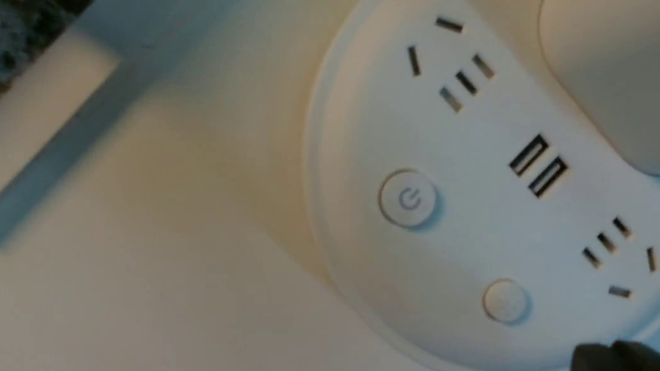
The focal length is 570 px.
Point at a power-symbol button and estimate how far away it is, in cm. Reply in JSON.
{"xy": [409, 199], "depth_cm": 15.5}
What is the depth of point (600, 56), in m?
0.136
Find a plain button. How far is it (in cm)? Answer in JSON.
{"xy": [505, 300], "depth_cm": 16.3}
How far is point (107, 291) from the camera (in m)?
0.174
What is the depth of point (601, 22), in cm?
13.0
